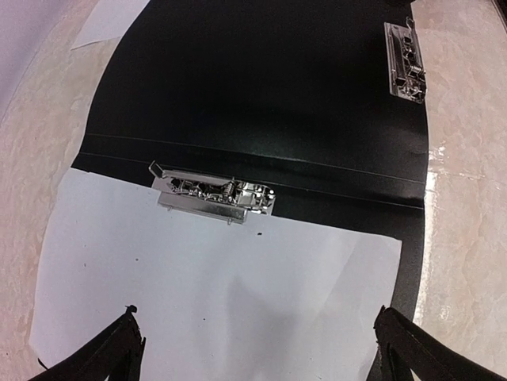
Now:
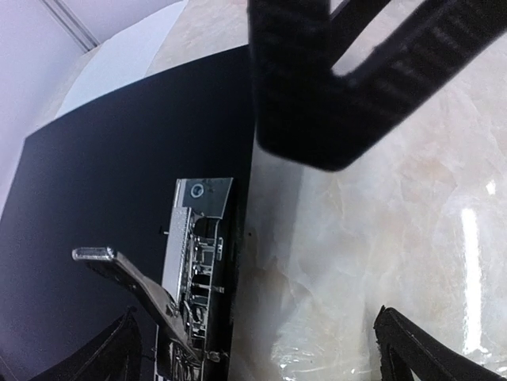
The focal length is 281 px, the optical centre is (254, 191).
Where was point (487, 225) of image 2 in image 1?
[465, 111]
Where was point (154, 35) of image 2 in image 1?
out of view
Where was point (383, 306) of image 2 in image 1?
on the gripper
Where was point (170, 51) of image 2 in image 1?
out of view
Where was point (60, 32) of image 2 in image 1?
out of view
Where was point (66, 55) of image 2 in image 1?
out of view
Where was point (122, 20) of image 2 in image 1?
out of view
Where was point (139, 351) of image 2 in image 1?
on the gripper
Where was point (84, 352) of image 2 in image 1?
on the gripper
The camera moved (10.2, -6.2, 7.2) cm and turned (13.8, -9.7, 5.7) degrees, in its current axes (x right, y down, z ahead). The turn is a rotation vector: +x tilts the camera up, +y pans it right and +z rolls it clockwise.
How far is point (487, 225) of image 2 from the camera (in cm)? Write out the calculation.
Match in image 1: (465, 111)
Lens distortion: too large to triangulate
Depth ≈ 9.8 cm
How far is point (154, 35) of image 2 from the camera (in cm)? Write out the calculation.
Match in image 1: out of view, so can't triangulate
Depth ≈ 33.7 cm
